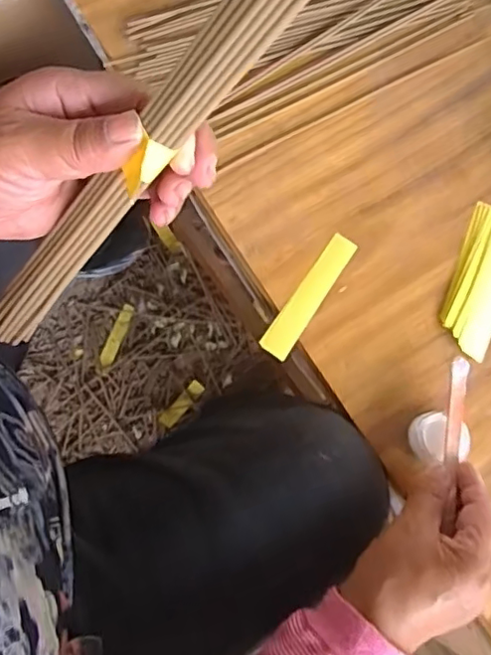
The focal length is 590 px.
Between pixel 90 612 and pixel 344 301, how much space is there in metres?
0.272

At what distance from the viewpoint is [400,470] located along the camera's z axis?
0.436 meters

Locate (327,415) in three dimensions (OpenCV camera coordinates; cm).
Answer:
(5.8, 5.8, 44.0)

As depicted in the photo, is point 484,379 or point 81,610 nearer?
point 81,610

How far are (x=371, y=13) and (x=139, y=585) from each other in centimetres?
50.2

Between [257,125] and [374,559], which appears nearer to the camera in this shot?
[374,559]

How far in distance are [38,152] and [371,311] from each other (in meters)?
0.309

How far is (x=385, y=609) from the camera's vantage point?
355 millimetres

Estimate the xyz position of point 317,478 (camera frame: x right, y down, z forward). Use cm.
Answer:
(4.5, 9.1, 39.5)

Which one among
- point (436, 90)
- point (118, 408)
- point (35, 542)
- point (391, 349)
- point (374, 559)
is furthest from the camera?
point (118, 408)

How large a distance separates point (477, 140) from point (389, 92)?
87 mm

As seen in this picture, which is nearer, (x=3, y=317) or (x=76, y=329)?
(x=3, y=317)

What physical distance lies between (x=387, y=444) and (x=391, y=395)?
36 mm

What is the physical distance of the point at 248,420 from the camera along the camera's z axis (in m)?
0.446

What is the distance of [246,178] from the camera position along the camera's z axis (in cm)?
47.0

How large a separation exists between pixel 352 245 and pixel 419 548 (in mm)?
220

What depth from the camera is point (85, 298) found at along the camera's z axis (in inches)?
33.74

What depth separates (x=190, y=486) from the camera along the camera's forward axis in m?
0.414

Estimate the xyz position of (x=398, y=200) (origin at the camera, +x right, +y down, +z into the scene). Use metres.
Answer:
(0.127, -0.111, 0.485)

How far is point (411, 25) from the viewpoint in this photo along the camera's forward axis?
51.8 cm

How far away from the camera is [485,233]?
1.594 ft

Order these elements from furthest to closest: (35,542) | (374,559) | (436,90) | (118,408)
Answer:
1. (118,408)
2. (436,90)
3. (374,559)
4. (35,542)

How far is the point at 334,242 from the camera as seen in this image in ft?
1.540
